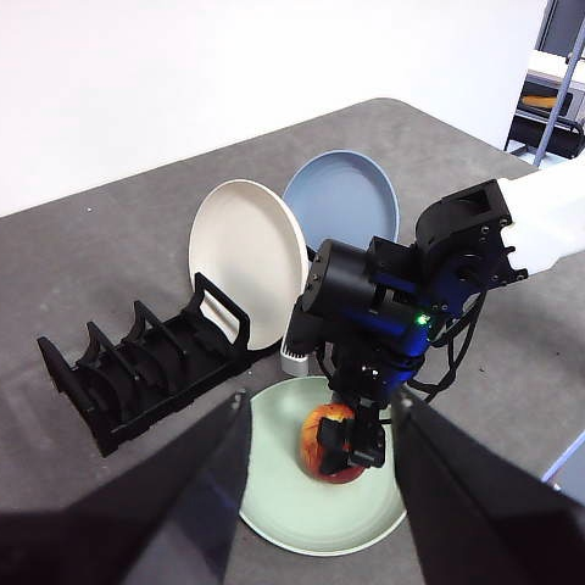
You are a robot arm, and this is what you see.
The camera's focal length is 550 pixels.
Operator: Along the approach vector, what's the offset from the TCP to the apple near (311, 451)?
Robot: Along where the gripper points, the separation between its tips and the apple near (311, 451) is 33 cm.
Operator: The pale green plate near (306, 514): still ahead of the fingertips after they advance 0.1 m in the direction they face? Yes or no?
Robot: Yes.
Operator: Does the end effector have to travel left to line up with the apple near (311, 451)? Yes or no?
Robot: Yes.
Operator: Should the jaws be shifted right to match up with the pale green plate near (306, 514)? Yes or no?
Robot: No.
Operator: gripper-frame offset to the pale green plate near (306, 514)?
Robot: In the tool frame, the offset from the fingertips to the pale green plate near (306, 514) is 2 cm to the left, 31 cm down and 31 cm forward.
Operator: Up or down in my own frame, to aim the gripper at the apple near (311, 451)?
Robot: To aim directly at the apple near (311, 451), the end effector must shift, in its own frame, down.
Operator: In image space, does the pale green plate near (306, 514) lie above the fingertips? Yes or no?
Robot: No.
